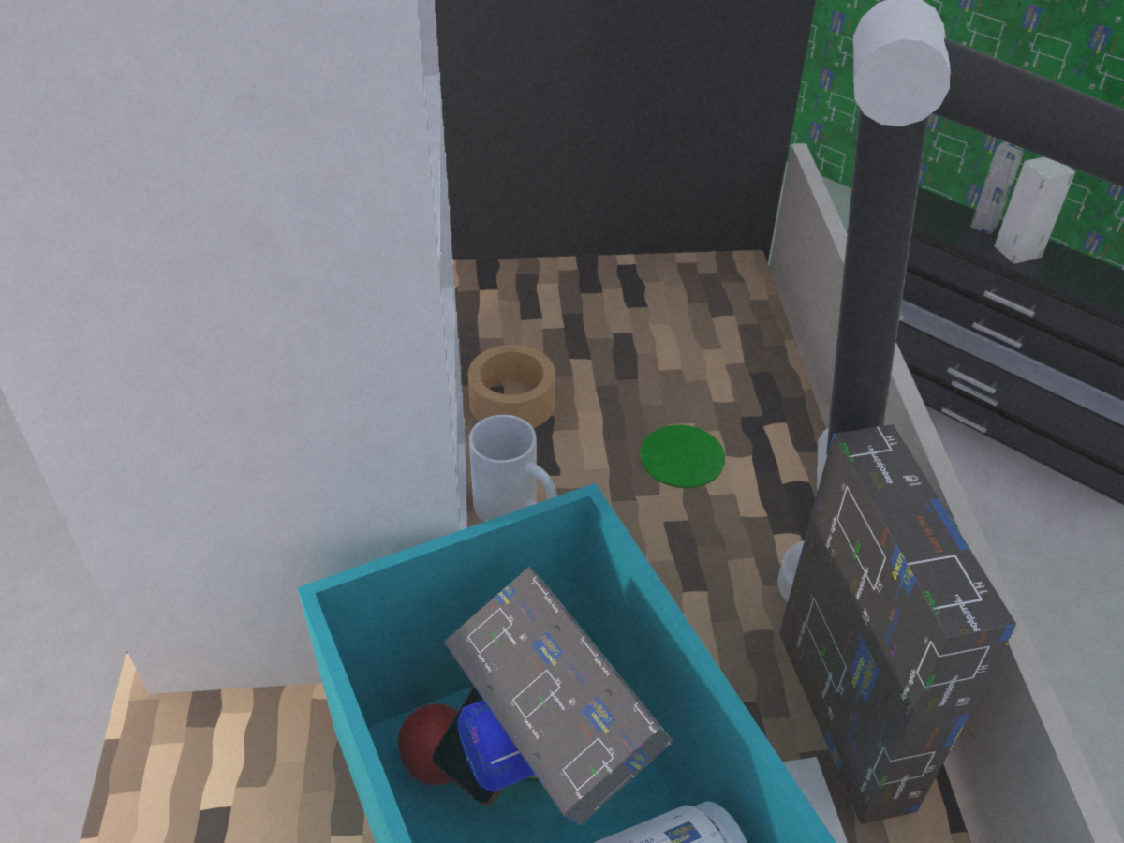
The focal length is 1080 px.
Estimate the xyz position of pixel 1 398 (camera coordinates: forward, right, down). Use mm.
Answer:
(2571, -1334, -55)

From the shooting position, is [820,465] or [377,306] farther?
[820,465]

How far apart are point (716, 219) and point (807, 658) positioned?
2.301 feet

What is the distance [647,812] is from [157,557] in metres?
0.47

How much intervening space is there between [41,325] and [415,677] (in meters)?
0.45

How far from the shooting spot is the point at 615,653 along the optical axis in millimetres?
977

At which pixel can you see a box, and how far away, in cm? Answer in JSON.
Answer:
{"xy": [556, 697], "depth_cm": 79.3}

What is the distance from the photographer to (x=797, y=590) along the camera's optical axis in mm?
1009

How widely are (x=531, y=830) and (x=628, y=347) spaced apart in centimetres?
64.8

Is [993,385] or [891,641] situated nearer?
[891,641]

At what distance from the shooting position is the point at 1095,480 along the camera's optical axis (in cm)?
238.0

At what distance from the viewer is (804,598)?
3.265 feet

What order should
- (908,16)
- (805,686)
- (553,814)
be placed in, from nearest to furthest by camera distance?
(908,16) < (553,814) < (805,686)

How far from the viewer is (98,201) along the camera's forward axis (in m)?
0.65

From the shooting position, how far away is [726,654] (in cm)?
106.0

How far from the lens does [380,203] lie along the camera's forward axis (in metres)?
0.67

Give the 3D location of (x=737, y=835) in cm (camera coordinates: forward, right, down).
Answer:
(77.5, 12.6, 29.7)

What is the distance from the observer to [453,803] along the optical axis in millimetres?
944
